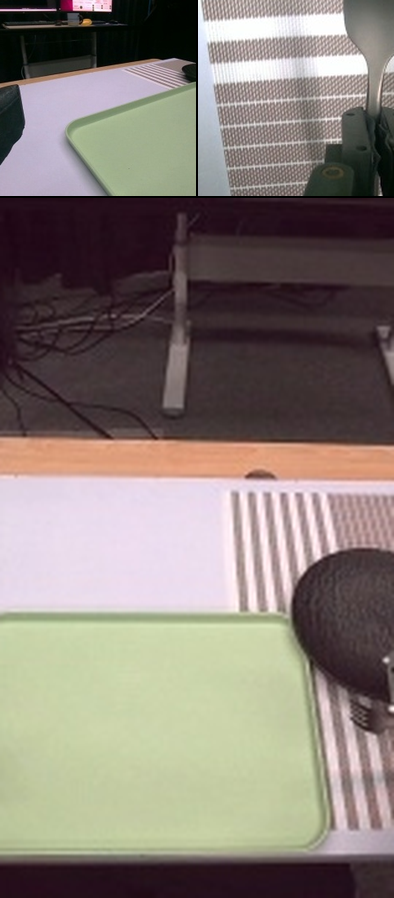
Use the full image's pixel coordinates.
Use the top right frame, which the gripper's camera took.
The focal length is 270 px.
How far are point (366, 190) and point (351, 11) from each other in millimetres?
61

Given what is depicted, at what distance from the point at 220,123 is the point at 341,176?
11.3 centimetres

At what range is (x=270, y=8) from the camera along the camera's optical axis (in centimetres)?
15.3

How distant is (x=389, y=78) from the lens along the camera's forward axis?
150mm

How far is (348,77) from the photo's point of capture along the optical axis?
0.152 metres

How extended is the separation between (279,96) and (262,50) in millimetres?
27

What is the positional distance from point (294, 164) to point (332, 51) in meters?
0.071

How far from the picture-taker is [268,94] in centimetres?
16.0

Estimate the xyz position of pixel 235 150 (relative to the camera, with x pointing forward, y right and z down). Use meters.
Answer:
(0.168, -0.034, 0.031)

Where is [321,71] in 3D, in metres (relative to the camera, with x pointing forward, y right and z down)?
(0.154, 0.015, -0.015)

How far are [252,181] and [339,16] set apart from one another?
0.110m

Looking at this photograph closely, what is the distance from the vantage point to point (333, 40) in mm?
151

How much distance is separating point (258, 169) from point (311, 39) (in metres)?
0.083

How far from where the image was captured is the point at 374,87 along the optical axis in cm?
9.9

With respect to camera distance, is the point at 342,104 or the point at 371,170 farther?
the point at 342,104

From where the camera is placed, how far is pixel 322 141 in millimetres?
160

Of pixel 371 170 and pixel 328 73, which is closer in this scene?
pixel 371 170

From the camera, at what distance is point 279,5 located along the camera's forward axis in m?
0.152

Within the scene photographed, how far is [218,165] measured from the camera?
17.0cm

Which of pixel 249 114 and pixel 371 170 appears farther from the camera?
pixel 249 114

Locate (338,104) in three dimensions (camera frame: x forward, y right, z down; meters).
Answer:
(0.155, 0.025, 0.004)
